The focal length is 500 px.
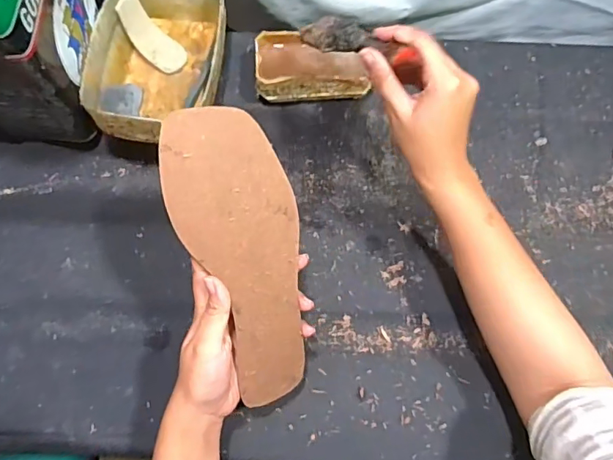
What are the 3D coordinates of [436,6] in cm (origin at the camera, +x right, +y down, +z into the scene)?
(19.9, -34.4, 77.5)

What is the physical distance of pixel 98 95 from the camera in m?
0.51

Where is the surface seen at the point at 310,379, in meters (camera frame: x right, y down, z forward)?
(0.004, 0.141, 0.475)

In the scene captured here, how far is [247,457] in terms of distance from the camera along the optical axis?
0.45 meters

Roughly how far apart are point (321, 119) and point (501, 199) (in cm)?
21.9

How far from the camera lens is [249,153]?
1.138ft

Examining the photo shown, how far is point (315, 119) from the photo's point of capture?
1.843 ft

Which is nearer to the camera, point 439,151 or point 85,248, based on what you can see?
point 439,151

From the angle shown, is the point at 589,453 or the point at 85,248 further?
the point at 85,248

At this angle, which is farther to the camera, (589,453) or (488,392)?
(488,392)

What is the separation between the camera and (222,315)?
1.160ft

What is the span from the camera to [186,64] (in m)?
0.56

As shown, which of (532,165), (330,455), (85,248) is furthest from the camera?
(532,165)

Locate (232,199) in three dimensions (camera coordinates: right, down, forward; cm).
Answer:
(-5.2, -2.1, 34.9)

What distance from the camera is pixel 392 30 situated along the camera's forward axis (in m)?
0.39

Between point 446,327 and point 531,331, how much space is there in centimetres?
11.6

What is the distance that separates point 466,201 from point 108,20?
0.41 meters

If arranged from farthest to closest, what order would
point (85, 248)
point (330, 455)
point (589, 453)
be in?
point (85, 248)
point (330, 455)
point (589, 453)

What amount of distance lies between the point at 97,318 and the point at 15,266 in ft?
0.33

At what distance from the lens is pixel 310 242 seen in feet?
1.68

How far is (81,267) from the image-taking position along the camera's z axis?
498 mm

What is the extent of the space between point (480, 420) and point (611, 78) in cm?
41.2

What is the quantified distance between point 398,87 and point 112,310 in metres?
0.34
